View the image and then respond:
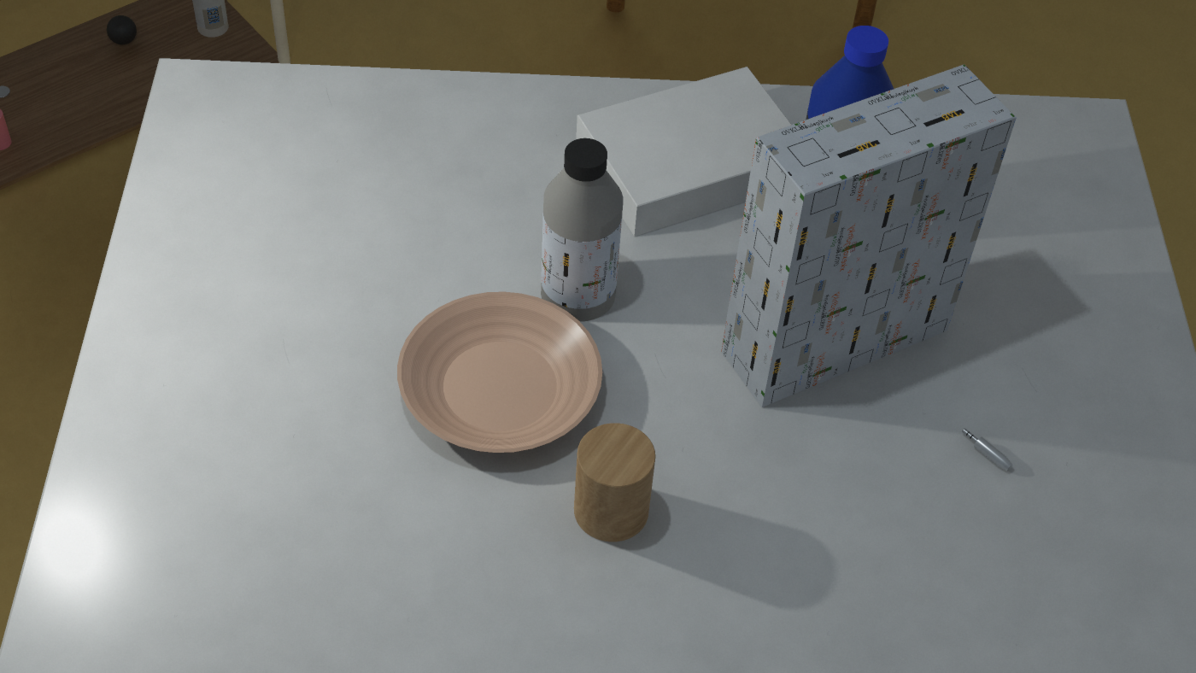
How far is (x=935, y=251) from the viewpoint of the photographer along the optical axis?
1175mm

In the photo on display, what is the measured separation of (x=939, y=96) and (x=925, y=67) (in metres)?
1.471

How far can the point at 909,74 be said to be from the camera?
252.0 cm

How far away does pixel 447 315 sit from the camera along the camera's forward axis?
123.2 centimetres

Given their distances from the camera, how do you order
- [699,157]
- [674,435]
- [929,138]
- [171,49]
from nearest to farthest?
[929,138] → [674,435] → [699,157] → [171,49]

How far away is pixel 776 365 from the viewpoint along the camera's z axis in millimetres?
1181

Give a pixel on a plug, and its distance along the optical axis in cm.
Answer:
[989,451], 119.0 cm

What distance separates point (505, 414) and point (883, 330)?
28.3 centimetres

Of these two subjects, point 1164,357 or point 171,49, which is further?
point 171,49

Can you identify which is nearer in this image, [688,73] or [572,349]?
[572,349]

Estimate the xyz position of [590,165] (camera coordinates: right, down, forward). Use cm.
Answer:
(-0.5, -11.8, 115.6)

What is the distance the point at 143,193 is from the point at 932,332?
0.625m

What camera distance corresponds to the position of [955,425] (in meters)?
1.213

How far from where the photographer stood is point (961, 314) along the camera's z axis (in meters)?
1.282

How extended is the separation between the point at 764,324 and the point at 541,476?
18.9 cm

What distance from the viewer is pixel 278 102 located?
139.7 centimetres

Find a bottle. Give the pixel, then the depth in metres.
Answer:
(582, 233), 1.185 metres

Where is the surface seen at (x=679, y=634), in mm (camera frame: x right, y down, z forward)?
(53, 195, 1094)

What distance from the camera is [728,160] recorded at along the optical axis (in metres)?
1.327
